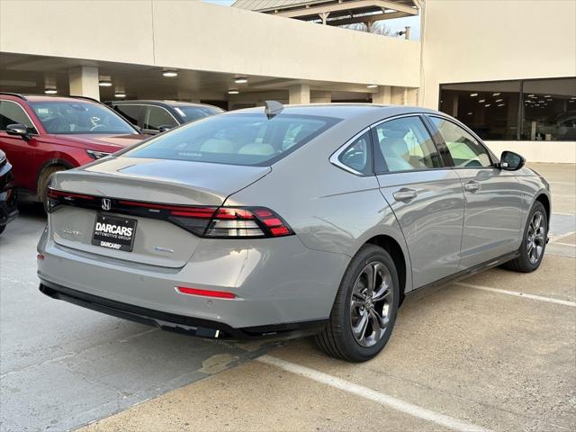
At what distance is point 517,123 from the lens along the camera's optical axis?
71.4ft

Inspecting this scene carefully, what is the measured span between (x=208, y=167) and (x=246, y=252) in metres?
0.65

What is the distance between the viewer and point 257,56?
16938 mm

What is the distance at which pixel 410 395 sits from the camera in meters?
3.25

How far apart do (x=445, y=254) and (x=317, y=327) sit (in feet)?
4.87

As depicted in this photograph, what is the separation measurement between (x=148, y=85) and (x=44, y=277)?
18.5 meters

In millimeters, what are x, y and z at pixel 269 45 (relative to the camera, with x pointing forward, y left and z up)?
(17234, 547, 5059)

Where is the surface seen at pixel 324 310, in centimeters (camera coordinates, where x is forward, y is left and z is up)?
(325, -20, -53)

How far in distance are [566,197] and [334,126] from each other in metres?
10.2

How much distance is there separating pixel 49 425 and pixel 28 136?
18.9ft

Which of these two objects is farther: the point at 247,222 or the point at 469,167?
the point at 469,167

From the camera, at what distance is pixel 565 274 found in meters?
5.89

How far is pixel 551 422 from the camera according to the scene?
2.99 m

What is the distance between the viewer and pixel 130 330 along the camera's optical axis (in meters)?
4.16

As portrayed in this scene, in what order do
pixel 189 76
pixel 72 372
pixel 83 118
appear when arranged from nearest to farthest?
pixel 72 372
pixel 83 118
pixel 189 76

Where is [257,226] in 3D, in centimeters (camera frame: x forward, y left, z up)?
(293, 15, -5)

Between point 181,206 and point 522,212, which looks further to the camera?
point 522,212

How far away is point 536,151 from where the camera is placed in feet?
71.1

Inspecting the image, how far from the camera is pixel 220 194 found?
294cm

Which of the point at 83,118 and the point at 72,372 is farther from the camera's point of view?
the point at 83,118

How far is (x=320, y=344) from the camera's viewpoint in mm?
3543

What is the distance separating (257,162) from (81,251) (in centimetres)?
114

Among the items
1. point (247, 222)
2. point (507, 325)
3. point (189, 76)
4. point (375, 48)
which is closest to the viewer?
point (247, 222)
